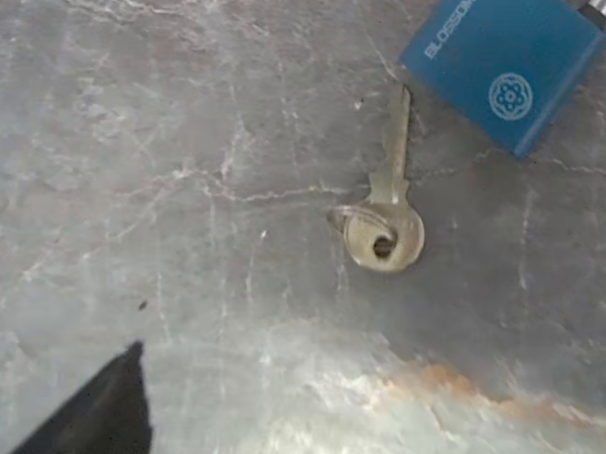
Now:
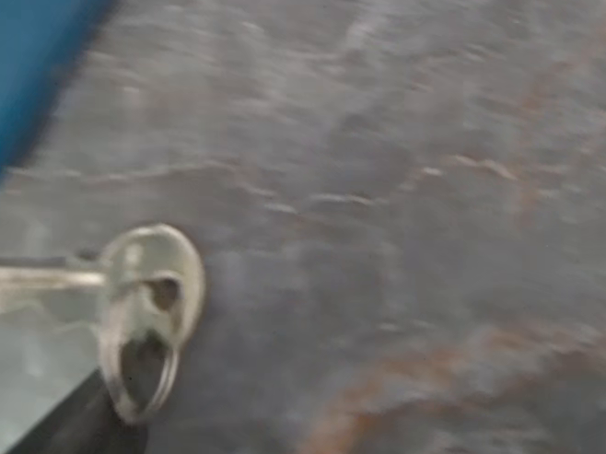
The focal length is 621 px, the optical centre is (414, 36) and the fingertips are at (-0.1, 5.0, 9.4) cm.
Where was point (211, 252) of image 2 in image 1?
out of view
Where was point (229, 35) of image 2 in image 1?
out of view
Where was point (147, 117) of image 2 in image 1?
out of view
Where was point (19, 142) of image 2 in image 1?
[539, 135]
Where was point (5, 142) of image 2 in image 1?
[537, 134]
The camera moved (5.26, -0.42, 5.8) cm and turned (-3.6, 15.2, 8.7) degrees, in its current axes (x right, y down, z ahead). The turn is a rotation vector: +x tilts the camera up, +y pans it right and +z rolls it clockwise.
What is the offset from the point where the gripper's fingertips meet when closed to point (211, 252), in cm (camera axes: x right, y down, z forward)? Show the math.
In image 1: out of view, so can't triangulate
Depth ≈ 10.1 cm
Right of the camera ≈ -3.3 cm
Down from the camera ≈ 3.3 cm
Offset = (right, down, depth) − fingertips = (-3.3, 3.3, 10.1) − (-0.1, 5.0, 9.4) = (-3.2, -1.7, 0.7) cm
If I closed now, would that point be between the fingertips? maybe
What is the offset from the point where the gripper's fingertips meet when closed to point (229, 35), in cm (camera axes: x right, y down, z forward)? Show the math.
In image 1: out of view, so can't triangulate
Depth ≈ 10.6 cm
Right of the camera = (x − centre x) × depth ÷ focal length = (229 − 414) × 10.6 ÷ 621 = -3.2 cm
Down from the camera = (y − centre y) × depth ÷ focal length = (35 − 36) × 10.6 ÷ 621 = 0.0 cm
Offset = (right, down, depth) − fingertips = (-3.2, 0.0, 10.6) − (-0.1, 5.0, 9.4) = (-3.1, -5.0, 1.2) cm
If I closed now, would that point be between the fingertips? no
